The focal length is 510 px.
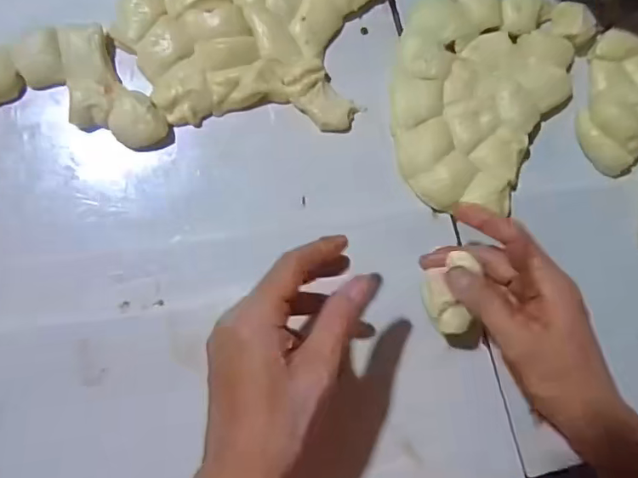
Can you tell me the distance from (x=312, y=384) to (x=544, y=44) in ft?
1.07

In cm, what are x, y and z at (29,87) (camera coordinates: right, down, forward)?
(-22.9, -12.2, 39.3)

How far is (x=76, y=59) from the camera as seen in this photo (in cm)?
38.3

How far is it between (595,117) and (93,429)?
0.50m

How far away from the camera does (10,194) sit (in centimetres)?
40.7

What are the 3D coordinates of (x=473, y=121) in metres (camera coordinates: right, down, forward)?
(0.123, -0.095, 0.396)

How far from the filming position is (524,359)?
31.7cm

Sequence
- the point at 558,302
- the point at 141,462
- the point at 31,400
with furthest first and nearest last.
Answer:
the point at 141,462, the point at 31,400, the point at 558,302

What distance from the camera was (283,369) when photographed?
27.8 centimetres

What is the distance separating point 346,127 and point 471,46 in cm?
12.3

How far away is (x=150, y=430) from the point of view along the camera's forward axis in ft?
1.64

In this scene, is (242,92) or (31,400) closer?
(242,92)

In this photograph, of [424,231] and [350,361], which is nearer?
[350,361]

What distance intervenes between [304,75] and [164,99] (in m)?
0.11

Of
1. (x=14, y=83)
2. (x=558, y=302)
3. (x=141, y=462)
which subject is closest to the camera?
(x=558, y=302)

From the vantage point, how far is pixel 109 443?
0.48 m

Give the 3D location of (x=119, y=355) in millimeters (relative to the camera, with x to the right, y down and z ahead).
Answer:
(-179, 101, 478)

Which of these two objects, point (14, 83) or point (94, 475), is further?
point (94, 475)

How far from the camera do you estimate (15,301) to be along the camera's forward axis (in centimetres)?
42.4

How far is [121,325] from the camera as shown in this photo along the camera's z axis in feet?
1.56

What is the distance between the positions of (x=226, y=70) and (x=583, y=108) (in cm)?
29.3

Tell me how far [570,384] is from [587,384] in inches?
0.56

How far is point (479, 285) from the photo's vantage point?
1.099 ft
